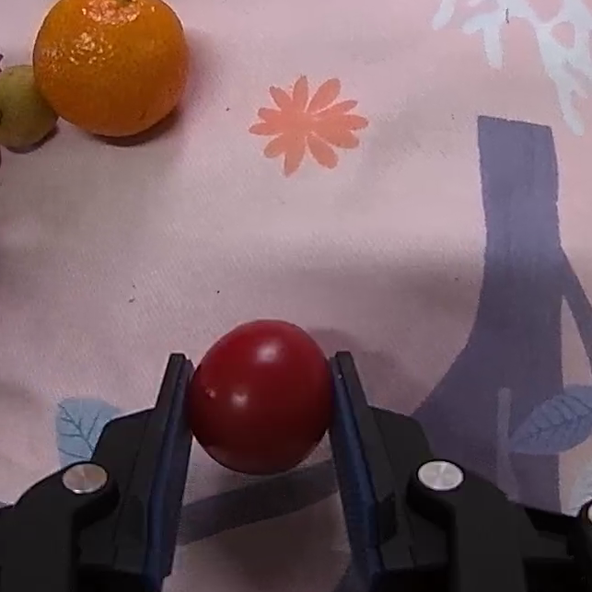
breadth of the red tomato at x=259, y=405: 2.8 cm
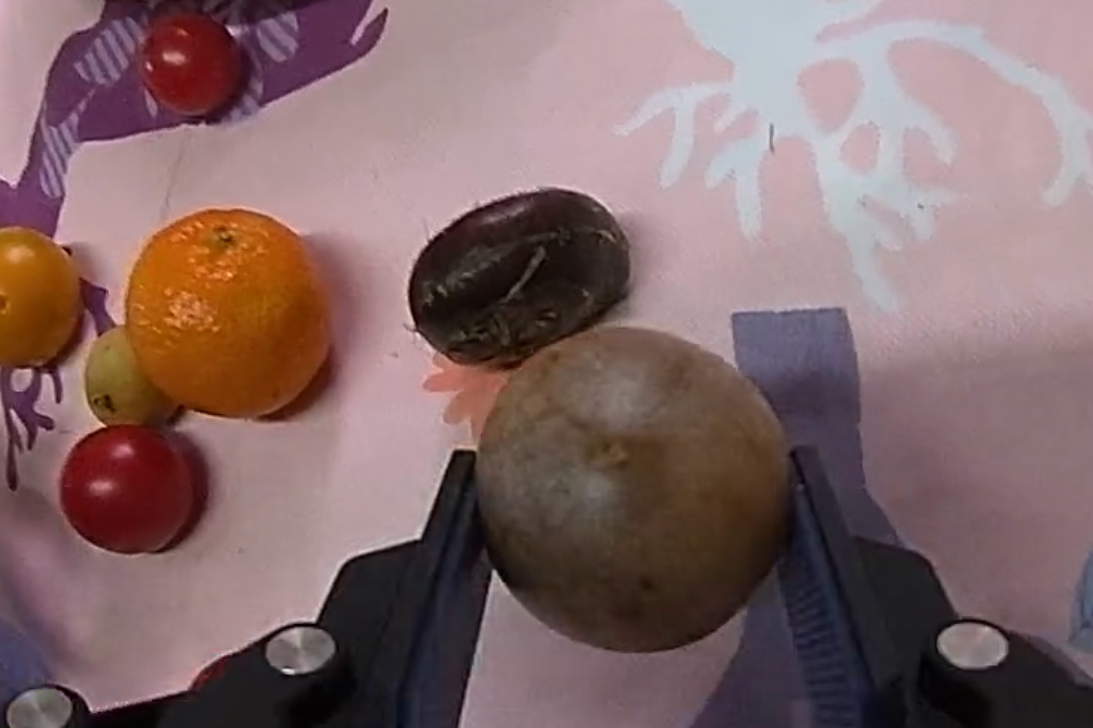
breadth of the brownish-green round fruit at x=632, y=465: 3.8 cm
